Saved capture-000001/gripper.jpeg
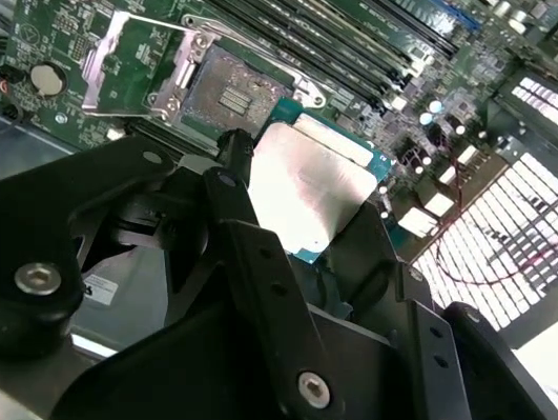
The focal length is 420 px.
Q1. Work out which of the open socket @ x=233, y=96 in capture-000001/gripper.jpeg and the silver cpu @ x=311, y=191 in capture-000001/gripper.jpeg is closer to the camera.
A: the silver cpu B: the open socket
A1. A

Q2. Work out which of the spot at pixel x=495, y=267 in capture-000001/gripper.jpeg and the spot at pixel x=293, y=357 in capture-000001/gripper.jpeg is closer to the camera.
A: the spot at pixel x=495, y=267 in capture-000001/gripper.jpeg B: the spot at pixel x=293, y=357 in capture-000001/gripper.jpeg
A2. B

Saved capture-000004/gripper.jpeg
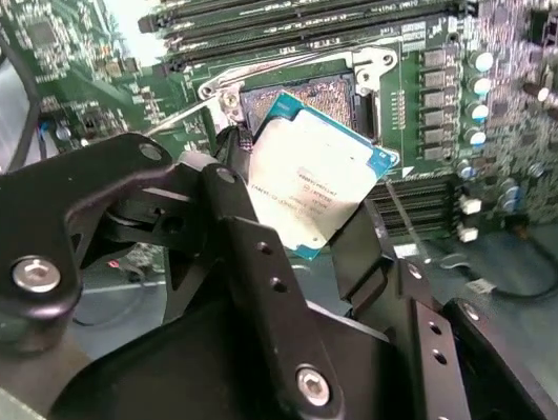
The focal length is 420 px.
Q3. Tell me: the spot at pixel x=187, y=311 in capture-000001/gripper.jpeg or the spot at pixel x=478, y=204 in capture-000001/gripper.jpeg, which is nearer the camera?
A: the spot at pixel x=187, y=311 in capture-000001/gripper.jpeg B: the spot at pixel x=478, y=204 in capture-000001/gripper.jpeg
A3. A

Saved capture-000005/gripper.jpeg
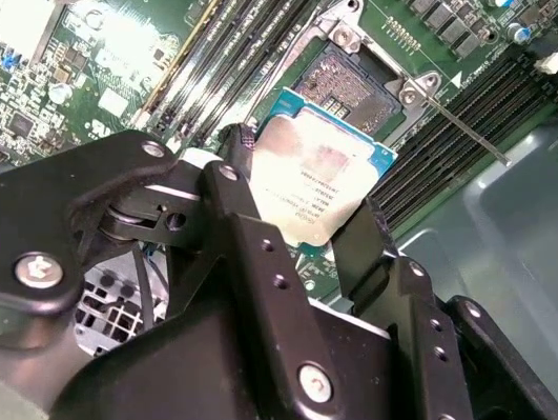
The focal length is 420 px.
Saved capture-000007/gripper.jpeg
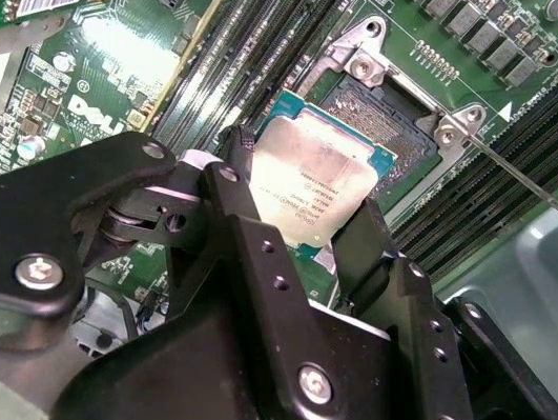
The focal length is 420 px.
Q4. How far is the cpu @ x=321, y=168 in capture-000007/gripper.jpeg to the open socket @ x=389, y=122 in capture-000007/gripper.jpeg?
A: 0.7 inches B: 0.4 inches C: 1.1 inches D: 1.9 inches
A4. D

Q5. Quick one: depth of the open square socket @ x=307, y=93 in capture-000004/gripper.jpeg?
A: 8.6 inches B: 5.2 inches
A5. A

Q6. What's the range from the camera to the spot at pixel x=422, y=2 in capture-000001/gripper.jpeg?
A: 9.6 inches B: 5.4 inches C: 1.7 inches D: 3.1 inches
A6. A

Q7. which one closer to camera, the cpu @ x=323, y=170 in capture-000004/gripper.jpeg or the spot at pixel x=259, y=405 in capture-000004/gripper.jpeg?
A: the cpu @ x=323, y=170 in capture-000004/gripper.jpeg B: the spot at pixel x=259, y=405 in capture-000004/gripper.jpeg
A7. B

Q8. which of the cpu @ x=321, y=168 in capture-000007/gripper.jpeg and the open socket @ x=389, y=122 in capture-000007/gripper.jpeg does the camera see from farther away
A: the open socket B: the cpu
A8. A

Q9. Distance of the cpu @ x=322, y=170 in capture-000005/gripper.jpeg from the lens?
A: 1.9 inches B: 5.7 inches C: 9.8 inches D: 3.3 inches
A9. B

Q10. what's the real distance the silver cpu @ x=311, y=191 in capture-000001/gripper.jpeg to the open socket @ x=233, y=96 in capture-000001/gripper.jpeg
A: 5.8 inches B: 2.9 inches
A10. A

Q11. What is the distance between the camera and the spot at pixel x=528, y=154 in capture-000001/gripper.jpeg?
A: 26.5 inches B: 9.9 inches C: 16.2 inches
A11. B

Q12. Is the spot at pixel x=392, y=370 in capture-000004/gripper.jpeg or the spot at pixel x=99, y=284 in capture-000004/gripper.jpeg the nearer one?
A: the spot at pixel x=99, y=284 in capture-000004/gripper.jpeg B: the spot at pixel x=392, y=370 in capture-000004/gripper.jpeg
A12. B

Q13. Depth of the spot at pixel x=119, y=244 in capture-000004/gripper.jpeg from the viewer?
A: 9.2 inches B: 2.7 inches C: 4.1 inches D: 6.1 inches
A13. C

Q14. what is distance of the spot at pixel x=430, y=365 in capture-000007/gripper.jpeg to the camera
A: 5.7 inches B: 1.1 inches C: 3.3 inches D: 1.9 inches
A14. C

